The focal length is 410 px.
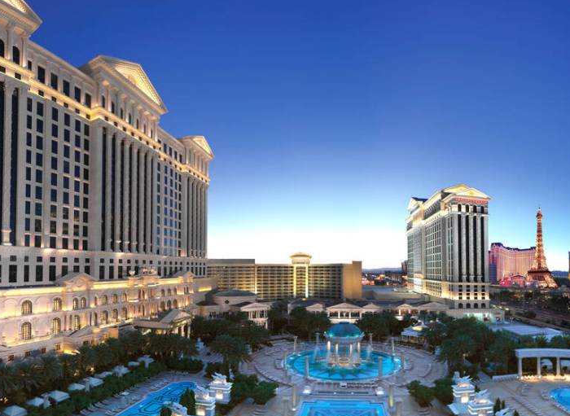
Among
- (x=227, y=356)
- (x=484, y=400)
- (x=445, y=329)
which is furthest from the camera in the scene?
(x=445, y=329)

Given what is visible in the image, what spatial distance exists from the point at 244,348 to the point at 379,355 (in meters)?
25.4

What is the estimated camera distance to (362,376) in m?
51.8

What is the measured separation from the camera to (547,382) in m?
48.4

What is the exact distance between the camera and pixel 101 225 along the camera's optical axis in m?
66.9

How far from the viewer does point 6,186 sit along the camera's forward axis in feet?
172

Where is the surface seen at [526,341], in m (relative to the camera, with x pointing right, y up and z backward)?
(33.25, -18.48, -54.00)

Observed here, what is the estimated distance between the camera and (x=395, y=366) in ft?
184

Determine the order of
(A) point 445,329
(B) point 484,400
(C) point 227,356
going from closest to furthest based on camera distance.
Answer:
1. (B) point 484,400
2. (C) point 227,356
3. (A) point 445,329

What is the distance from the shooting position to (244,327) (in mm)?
61722

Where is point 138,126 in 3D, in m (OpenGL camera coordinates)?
(-27.07, 14.84, -78.01)

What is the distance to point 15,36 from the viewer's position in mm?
54837

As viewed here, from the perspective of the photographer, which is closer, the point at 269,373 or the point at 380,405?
the point at 380,405

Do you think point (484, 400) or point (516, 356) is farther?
point (516, 356)

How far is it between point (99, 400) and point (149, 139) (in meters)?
52.0

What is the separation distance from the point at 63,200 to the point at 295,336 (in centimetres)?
4428

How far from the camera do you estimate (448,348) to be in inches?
1928

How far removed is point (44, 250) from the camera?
56607 millimetres

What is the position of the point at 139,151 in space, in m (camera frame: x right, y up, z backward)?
(-27.03, 10.19, -78.02)

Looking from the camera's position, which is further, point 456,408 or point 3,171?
point 3,171

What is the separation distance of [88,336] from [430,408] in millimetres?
45118

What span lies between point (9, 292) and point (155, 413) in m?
23.8

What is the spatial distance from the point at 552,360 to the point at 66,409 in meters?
57.8
